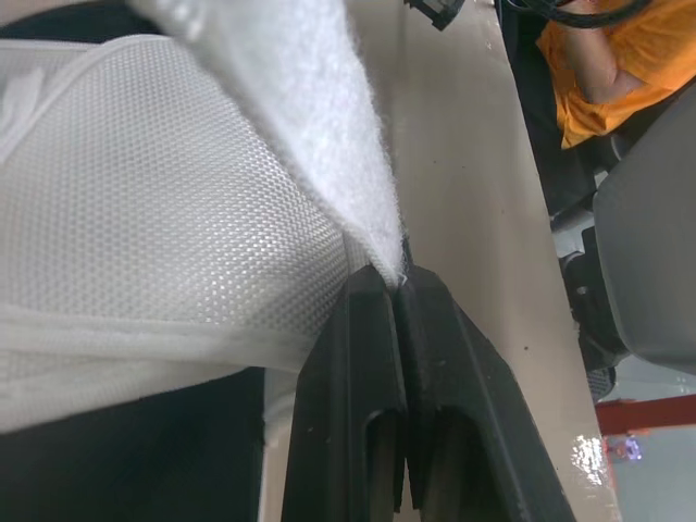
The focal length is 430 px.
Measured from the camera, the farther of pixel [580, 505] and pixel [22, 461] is pixel [580, 505].
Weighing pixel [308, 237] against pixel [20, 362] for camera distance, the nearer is pixel [20, 362].
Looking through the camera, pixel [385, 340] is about 7 cm away.
